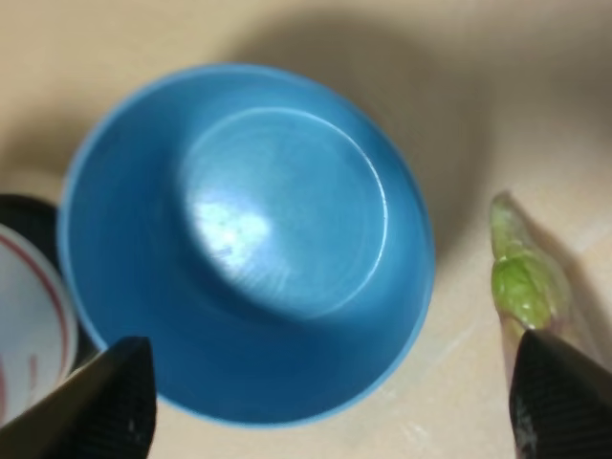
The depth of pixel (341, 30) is 209 mm.
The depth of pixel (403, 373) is 241 mm.
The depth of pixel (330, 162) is 220 mm.
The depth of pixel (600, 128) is 206 mm.
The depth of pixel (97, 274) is 193 mm.
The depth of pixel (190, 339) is 219 mm.
